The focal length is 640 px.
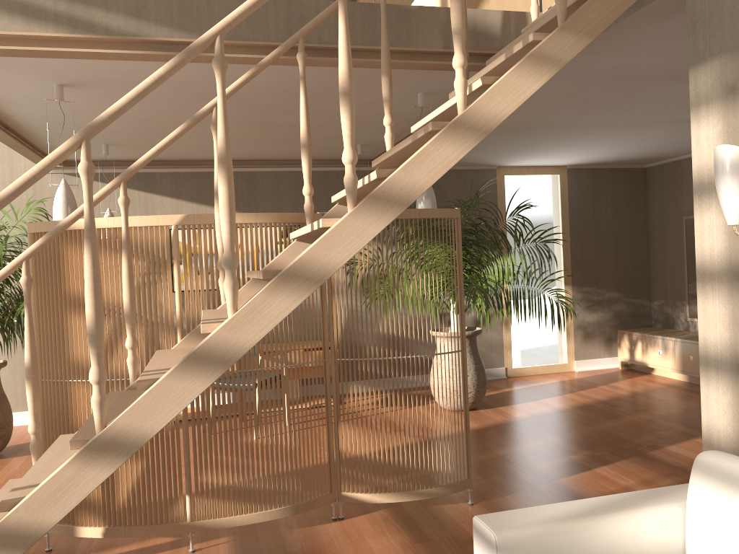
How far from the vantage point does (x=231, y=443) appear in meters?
3.15

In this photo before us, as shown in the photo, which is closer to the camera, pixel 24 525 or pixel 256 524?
pixel 24 525

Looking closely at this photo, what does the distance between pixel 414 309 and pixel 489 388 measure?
115 centimetres

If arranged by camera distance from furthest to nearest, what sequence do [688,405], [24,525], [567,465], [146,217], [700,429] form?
[688,405] → [700,429] → [567,465] → [146,217] → [24,525]

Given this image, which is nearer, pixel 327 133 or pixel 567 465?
pixel 567 465

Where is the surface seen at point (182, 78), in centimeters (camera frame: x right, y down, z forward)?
(-108, -114, 368)

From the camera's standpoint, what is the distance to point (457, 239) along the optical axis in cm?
352

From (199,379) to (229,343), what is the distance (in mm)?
148

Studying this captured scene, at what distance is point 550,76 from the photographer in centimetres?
235

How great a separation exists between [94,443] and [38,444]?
1040 mm

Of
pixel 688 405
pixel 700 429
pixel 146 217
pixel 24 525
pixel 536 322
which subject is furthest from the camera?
pixel 536 322

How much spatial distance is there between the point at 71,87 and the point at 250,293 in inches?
72.7

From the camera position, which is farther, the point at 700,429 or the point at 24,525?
the point at 700,429

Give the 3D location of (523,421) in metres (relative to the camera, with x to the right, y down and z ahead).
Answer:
(1.28, 1.20, 5.30)

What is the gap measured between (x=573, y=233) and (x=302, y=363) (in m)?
5.07

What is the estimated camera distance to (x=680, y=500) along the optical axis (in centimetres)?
200

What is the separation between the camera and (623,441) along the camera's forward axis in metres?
4.62

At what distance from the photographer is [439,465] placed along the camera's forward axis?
4259 mm

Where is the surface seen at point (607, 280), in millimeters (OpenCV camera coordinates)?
(2822, 39, 7595)

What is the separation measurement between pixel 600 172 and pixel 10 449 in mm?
6653

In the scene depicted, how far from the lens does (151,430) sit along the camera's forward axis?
6.62 ft

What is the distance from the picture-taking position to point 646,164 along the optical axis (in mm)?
7609

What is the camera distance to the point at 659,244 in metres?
7.55
